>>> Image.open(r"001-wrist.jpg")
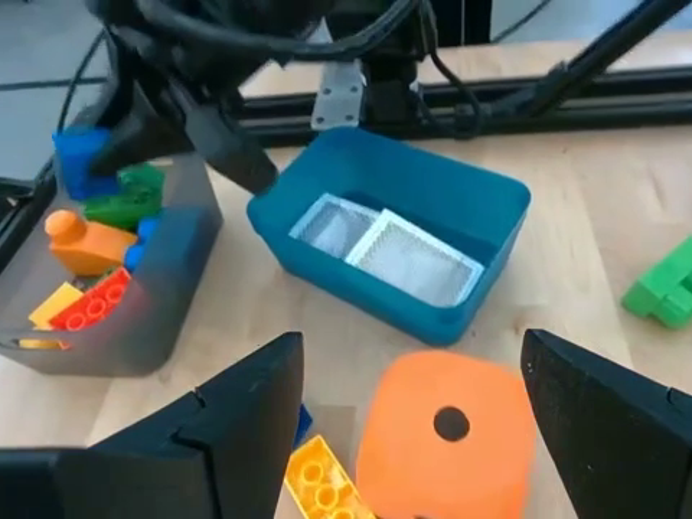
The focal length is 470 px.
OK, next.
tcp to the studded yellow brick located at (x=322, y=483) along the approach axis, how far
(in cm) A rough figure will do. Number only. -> 11
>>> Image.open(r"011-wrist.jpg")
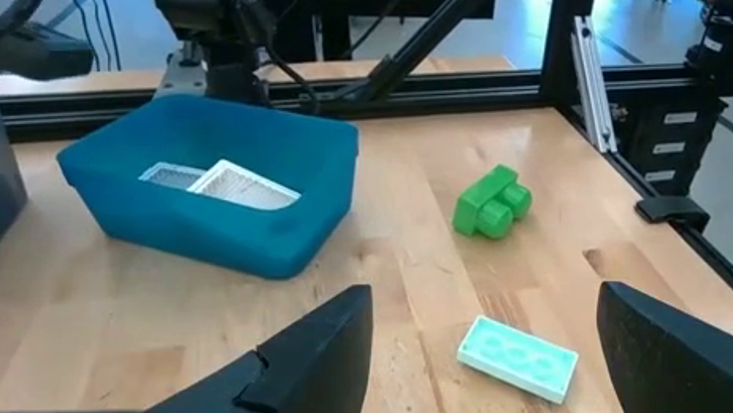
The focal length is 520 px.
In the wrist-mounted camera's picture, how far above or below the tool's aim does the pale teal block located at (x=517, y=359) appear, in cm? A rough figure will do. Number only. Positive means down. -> +13
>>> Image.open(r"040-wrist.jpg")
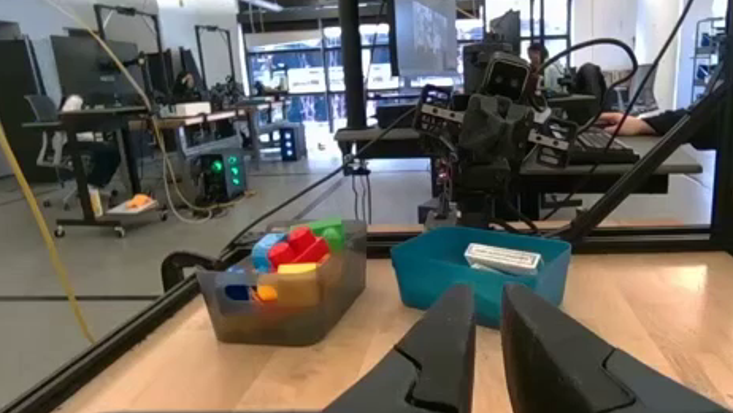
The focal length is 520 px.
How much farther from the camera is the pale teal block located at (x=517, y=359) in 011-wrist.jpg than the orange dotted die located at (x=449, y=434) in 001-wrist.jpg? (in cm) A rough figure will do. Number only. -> 7
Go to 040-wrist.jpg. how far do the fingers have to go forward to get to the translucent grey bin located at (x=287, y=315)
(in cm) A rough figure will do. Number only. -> 35
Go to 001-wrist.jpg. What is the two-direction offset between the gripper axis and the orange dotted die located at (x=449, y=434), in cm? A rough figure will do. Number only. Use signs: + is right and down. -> +3, +10
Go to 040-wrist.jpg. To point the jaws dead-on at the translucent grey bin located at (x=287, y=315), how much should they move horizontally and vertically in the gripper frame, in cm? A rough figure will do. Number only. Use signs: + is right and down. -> -16, +22
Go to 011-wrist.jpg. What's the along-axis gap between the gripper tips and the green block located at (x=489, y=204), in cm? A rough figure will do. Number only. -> 28
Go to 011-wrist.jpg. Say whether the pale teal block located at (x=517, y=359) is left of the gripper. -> nope
